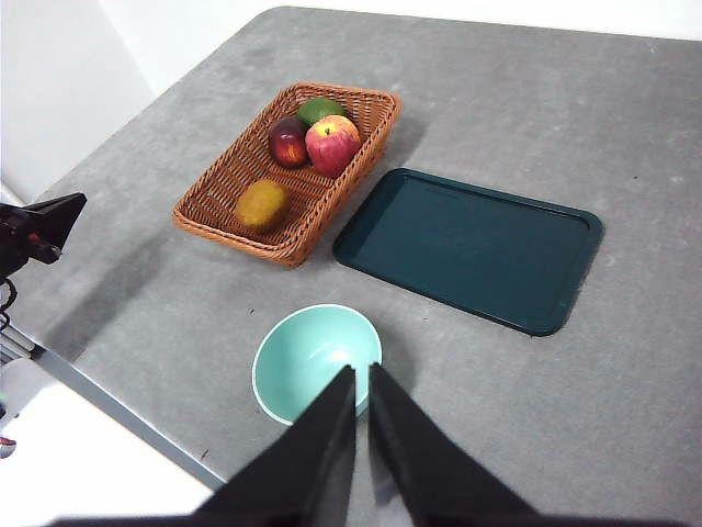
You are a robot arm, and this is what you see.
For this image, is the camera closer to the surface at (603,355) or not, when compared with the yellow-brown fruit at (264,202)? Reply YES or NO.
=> YES
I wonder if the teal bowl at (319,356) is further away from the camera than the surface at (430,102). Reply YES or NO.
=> NO
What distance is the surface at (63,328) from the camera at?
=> 60.8 cm
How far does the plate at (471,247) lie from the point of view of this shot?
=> 54.6 cm
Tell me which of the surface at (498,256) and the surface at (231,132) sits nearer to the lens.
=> the surface at (498,256)
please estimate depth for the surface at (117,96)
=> 148.1 cm
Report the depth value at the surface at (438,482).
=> 7.3 cm
